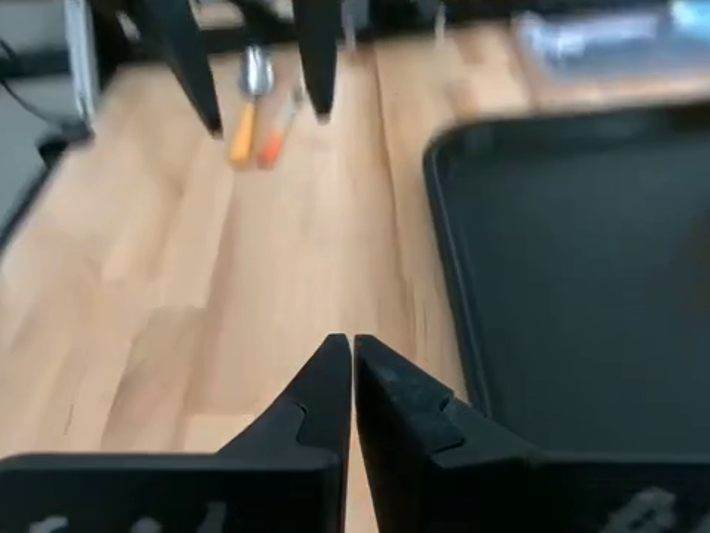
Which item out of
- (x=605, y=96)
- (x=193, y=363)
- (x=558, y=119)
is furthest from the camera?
(x=605, y=96)

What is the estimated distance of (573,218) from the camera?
365mm

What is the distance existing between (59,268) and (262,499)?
0.405 meters

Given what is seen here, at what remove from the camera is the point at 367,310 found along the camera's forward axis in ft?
1.055

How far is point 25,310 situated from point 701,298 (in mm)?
462

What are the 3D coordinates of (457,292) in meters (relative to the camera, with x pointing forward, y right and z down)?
(0.310, 0.064, 0.016)

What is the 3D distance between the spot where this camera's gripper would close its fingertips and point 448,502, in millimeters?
56

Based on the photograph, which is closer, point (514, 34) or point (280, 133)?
point (280, 133)

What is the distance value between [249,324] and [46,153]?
1.162 feet

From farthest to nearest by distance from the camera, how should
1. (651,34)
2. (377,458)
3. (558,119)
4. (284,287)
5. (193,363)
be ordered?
(651,34) → (558,119) → (284,287) → (193,363) → (377,458)

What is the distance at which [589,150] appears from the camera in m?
0.418

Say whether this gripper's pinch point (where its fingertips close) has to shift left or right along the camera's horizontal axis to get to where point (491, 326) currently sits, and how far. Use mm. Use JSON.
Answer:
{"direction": "right", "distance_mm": 84}

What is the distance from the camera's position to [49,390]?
0.292m

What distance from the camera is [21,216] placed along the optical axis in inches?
16.40

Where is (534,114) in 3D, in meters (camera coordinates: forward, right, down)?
(0.426, 0.153, -0.130)

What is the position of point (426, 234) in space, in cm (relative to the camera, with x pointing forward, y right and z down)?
(36.5, 5.2, -2.4)

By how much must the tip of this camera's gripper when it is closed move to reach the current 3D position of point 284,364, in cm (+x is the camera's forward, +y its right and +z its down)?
(18.7, -4.4, 4.2)

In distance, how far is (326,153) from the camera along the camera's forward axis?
1.463 ft

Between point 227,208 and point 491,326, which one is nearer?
point 491,326

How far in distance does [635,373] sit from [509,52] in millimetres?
400

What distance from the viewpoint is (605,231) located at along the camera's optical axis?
0.353m

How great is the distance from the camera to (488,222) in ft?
1.201

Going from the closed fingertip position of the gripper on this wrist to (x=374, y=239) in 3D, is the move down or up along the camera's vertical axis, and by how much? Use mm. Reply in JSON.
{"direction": "up", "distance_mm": 40}

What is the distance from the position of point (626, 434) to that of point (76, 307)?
0.361m

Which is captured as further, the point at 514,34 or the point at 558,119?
the point at 514,34

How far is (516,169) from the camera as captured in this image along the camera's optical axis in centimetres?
40.8

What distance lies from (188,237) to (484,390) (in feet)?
0.829
